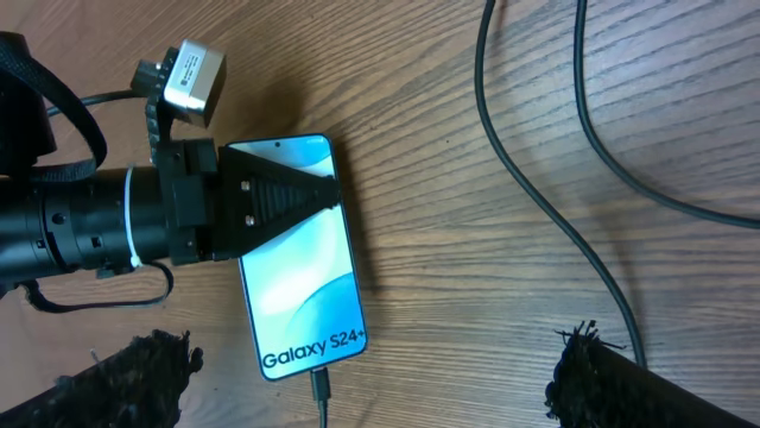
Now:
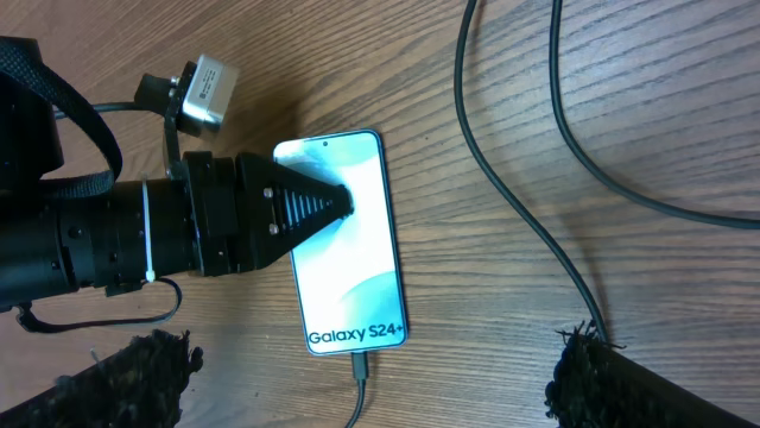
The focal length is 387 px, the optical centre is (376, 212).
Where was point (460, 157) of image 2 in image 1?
[481, 160]
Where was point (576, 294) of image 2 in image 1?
[604, 298]
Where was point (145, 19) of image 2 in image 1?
[169, 27]
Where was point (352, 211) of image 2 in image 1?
moved
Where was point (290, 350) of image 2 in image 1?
hidden
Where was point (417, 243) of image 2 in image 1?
[437, 246]
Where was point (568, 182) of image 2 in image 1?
[593, 185]
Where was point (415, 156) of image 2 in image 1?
[435, 159]
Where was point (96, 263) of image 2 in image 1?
moved
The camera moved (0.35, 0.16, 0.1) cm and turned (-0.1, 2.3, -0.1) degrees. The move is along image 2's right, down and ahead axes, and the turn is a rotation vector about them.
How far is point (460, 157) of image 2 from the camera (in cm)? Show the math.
Match in image 1: (481, 160)
Lens distortion: small
Without the rotation = (481, 160) rotated by (0.1, -2.3, 0.1) degrees = (465, 160)
Disparity in x = 465 - 460 = 5 px, too small to triangulate
Depth by eye ≈ 24.9 cm
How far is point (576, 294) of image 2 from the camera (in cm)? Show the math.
Match in image 1: (604, 298)
Lens distortion: small
Without the rotation = (604, 298) rotated by (0.1, -2.3, 0.1) degrees = (583, 296)
Disparity in x = 583 - 576 = 7 px, too small to triangulate
Depth by eye ≈ 23.1 cm
